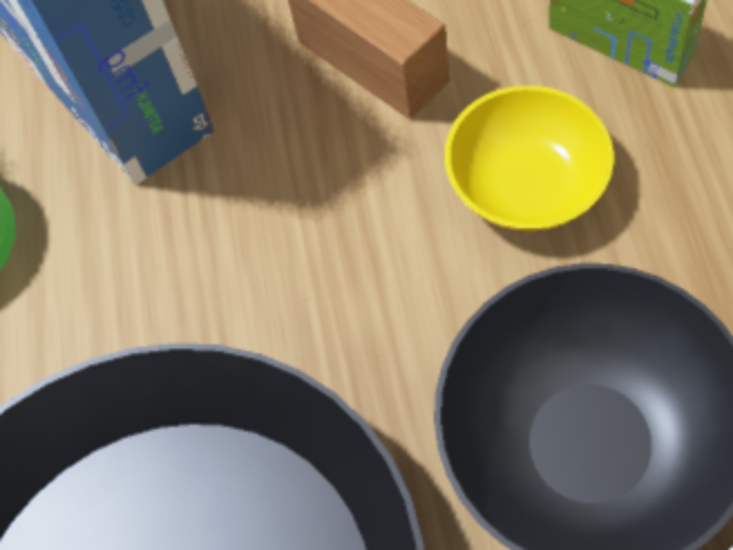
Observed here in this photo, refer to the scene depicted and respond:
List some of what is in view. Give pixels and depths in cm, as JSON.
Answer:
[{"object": "block", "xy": [369, 32], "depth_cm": 61.7}, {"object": "bowl", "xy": [597, 419], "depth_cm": 55.8}]

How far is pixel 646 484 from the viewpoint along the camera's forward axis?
54.0cm

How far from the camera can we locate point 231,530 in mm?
556

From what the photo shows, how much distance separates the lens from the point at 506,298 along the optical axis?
54.3cm

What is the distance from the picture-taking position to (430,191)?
632 mm

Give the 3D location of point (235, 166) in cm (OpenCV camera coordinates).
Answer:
(-7.3, -6.2, 65.3)

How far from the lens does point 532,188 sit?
62.1cm

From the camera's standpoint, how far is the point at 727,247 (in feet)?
1.955

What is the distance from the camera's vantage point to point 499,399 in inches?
22.03

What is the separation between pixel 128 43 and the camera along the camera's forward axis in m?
0.569
